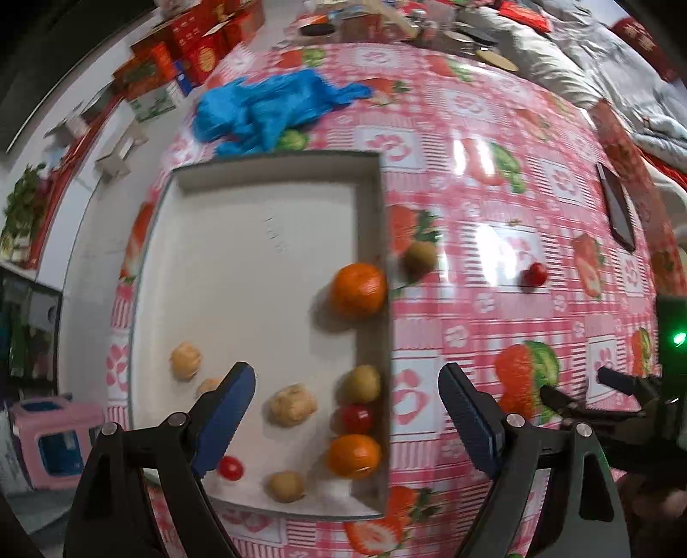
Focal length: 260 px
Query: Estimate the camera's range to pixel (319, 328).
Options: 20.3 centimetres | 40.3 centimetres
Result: 20.3 centimetres
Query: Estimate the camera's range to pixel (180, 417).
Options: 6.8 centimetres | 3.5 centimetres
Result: 6.8 centimetres
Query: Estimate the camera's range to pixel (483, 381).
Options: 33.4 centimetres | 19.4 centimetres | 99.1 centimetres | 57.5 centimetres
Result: 19.4 centimetres
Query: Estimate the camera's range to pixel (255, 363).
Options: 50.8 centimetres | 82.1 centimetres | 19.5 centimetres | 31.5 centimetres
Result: 19.5 centimetres
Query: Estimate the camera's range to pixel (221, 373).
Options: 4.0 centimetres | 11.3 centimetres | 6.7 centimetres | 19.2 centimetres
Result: 19.2 centimetres
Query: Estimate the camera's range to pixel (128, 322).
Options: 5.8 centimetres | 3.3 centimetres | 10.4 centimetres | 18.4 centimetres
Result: 18.4 centimetres
